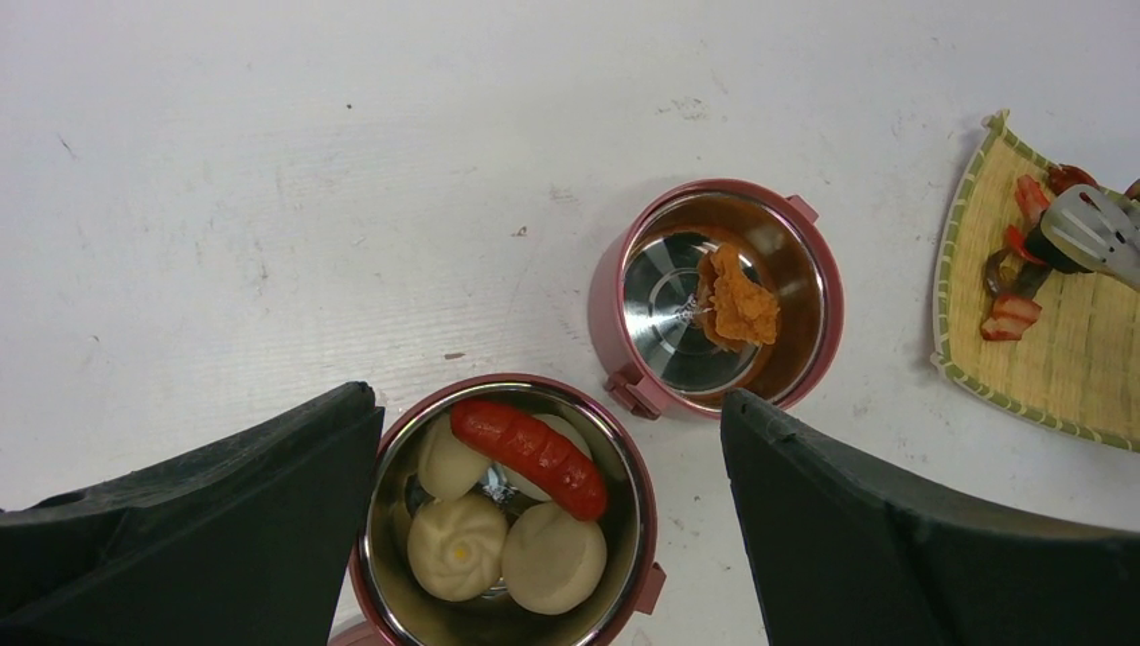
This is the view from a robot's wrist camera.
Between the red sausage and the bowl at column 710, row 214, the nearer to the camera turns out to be the red sausage.
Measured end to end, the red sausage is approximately 0.092 m.
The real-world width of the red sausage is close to 0.027 m.
